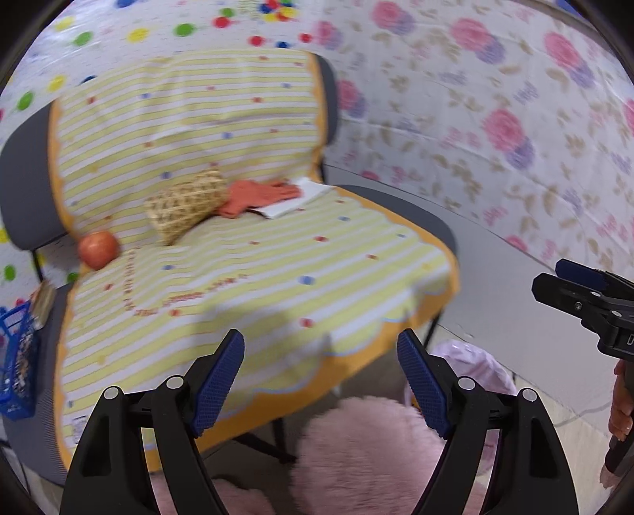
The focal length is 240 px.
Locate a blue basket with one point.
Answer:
[17, 372]

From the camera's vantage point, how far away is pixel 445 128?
0.501 metres

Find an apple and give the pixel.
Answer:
(98, 249)

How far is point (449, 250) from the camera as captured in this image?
0.349 meters

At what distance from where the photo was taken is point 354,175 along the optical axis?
79.2 cm

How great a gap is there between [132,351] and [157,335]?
36mm

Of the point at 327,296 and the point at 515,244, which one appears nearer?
the point at 327,296

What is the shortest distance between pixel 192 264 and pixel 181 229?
0.099 m

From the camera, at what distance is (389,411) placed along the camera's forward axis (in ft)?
0.620

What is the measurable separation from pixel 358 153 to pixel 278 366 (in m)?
0.726

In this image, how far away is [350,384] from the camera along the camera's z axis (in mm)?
649

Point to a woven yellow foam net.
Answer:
(186, 206)

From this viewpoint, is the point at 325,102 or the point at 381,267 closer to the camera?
the point at 381,267

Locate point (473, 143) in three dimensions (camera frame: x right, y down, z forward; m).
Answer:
(0.391, -0.322, 0.468)

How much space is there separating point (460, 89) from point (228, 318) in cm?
69.8

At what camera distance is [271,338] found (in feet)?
0.727

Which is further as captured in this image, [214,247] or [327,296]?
[214,247]

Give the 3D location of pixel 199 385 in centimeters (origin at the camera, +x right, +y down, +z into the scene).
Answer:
(-4.1, 3.9, 6.9)

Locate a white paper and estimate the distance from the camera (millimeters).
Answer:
(293, 202), 474 millimeters

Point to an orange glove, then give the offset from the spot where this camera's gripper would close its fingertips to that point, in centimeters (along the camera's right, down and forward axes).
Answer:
(258, 195), offset (-11.8, -17.9, 31.9)

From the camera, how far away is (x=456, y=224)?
2.009ft

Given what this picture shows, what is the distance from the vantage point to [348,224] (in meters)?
0.397
